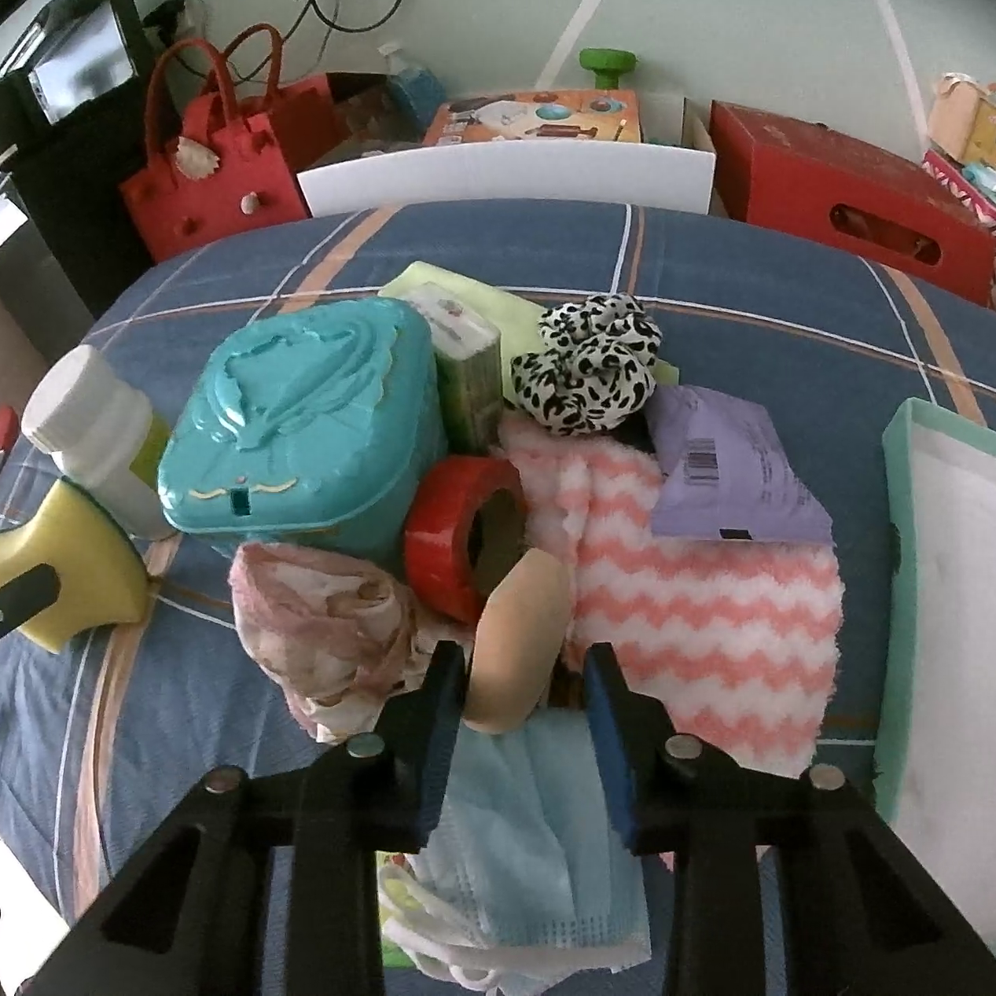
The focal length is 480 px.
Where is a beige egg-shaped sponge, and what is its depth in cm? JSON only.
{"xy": [523, 627], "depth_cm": 11.2}
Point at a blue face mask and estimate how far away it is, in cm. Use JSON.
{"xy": [534, 839], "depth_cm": 10.8}
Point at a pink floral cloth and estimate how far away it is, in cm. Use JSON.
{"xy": [322, 627], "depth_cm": 11.0}
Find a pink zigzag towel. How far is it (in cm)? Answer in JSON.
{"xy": [707, 596], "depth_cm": 13.8}
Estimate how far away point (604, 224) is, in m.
0.292
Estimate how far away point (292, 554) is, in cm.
10.8
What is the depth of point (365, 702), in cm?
12.8
